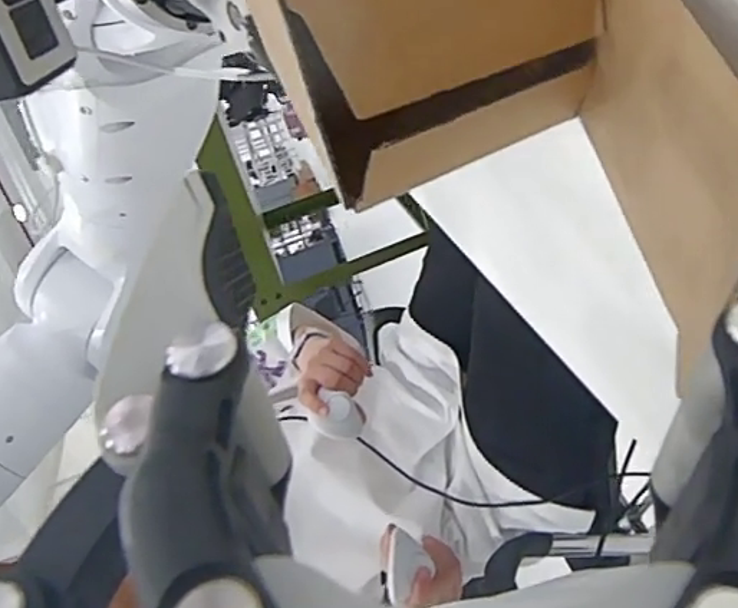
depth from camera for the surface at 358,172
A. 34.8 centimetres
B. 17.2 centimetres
B

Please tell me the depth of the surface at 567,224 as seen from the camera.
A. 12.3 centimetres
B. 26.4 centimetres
B

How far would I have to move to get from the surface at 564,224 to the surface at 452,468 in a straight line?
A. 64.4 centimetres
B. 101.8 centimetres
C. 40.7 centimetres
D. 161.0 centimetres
A

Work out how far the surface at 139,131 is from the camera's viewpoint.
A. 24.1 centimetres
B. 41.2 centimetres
B

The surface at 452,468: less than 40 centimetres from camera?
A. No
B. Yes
A

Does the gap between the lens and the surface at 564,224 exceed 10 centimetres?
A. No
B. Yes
B

